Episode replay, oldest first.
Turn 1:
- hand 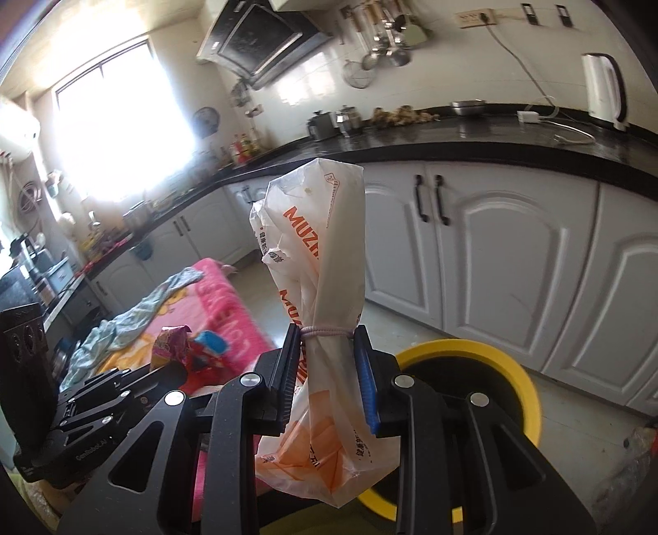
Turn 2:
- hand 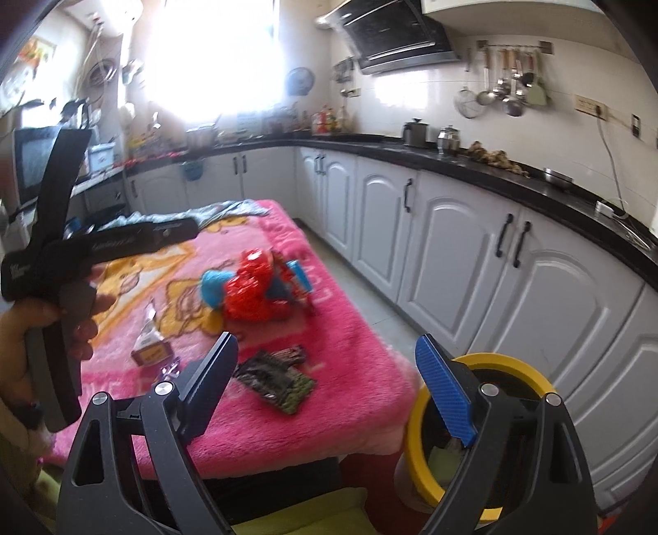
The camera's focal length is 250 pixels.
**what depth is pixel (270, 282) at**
Roughly 33.7 cm.

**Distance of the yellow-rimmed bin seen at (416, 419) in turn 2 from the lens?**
Roughly 26.3 cm.

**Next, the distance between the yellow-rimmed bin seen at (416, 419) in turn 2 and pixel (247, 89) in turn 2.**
Roughly 246.2 cm.

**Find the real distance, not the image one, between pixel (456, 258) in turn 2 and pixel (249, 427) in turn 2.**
Roughly 74.6 cm.

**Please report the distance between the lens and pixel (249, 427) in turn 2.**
Roughly 20.9 cm.

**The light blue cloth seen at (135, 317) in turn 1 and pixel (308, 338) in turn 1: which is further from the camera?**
The light blue cloth seen at (135, 317) in turn 1.

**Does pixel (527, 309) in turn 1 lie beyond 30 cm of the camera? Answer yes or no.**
Yes.

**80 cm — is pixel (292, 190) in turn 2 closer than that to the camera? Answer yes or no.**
No.

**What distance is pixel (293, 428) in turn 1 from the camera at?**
Roughly 9.8 cm.

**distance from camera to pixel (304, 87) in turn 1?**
Roughly 127.8 cm.

